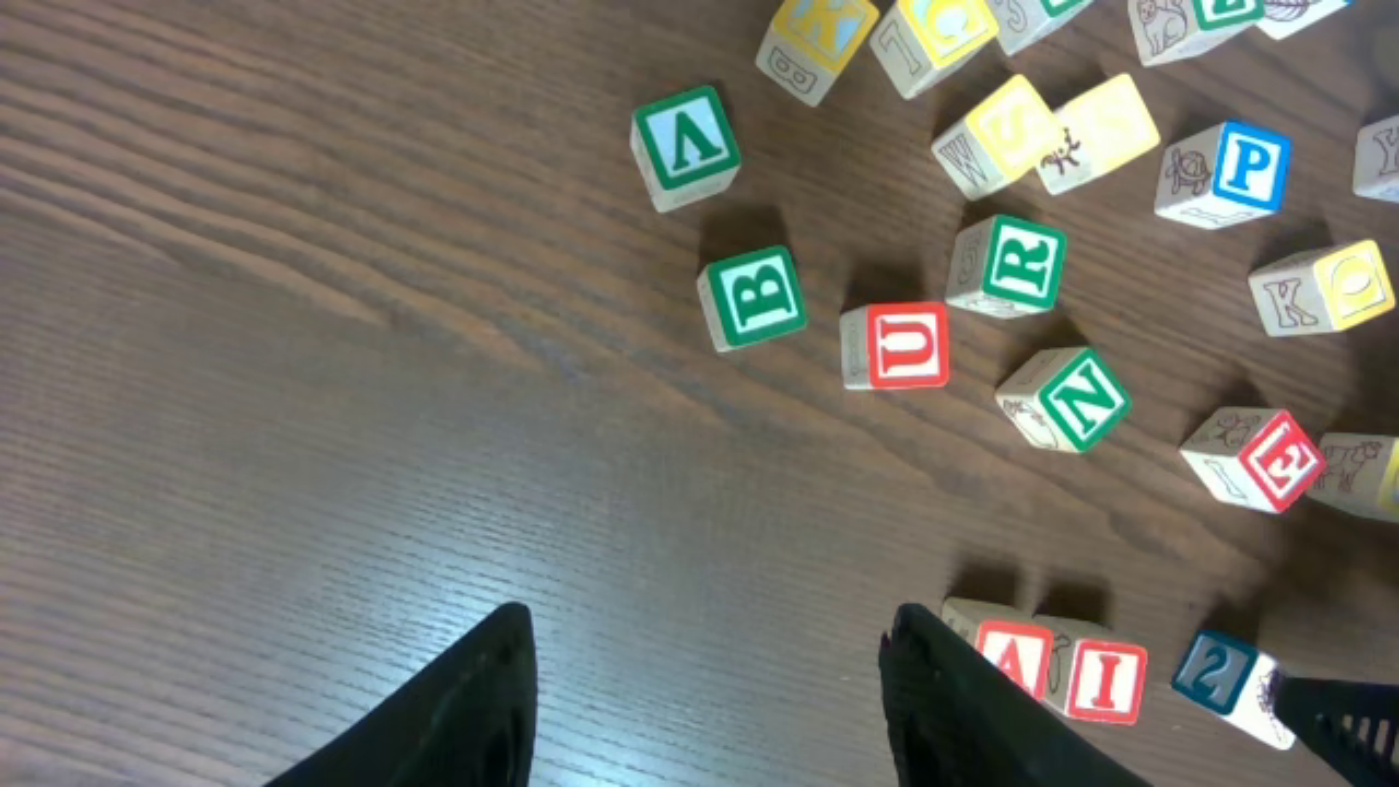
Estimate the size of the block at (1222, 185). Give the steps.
Real span ≈ 4.2 cm
Opposite edges: (1214, 228), (1235, 123)
Apparent span = √((1235 − 1214)² + (228 − 123)²) = 107 px
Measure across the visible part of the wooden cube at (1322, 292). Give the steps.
Real span ≈ 3.3 cm
Opposite edges: (1309, 252), (1335, 330)
Apparent span = √((1335 − 1309)² + (330 − 252)²) = 82 px
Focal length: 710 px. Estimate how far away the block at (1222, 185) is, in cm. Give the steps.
Distance from the camera = focal length × real span / apparent span = 710 × 4.2 / 107 = 27.9 cm
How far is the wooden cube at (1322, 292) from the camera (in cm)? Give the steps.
Distance from the camera = focal length × real span / apparent span = 710 × 3.3 / 82 = 28.6 cm
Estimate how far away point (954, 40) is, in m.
0.254
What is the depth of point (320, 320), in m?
0.257
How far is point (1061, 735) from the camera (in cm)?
6.1
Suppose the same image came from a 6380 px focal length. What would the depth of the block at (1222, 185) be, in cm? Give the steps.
Distance from the camera = focal length × real span / apparent span = 6380 × 4.2 / 107 = 250.4 cm
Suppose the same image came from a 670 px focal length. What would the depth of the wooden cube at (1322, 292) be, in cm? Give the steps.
Distance from the camera = focal length × real span / apparent span = 670 × 3.3 / 82 = 27.0 cm
